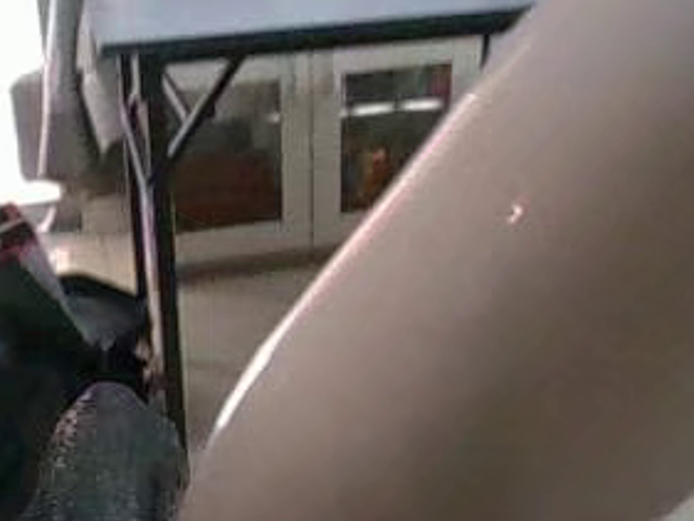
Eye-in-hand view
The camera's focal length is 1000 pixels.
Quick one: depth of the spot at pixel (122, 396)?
8.8 centimeters
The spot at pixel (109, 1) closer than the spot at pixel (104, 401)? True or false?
False
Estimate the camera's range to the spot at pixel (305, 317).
6.3 centimeters
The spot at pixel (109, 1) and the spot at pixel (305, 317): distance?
128.2 centimeters
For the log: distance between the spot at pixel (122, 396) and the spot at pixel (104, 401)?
0.2 centimeters
